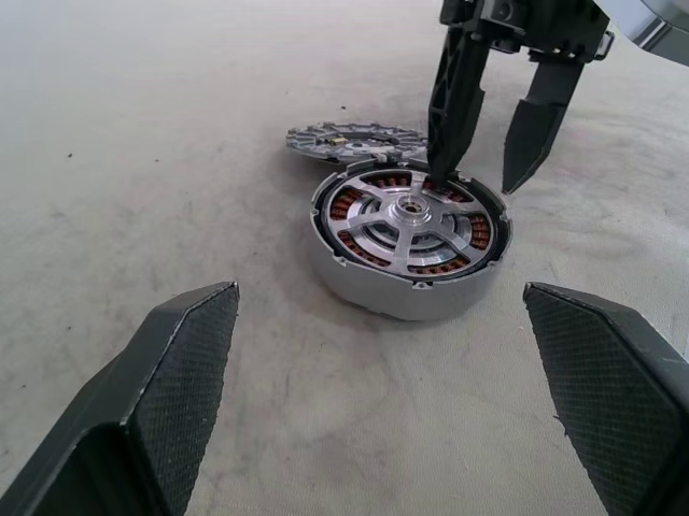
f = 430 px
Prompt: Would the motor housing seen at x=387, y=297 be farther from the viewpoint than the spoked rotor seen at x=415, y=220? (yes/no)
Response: no

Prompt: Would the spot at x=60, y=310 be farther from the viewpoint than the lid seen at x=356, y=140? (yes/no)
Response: no

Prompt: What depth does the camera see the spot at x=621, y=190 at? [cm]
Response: Estimated at 28.0 cm.

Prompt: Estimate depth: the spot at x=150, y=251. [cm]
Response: About 21.7 cm.

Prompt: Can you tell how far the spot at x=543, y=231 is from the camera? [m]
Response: I'd estimate 0.248 m.

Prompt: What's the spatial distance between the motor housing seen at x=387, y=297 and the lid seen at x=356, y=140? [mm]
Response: Looks like 130 mm.

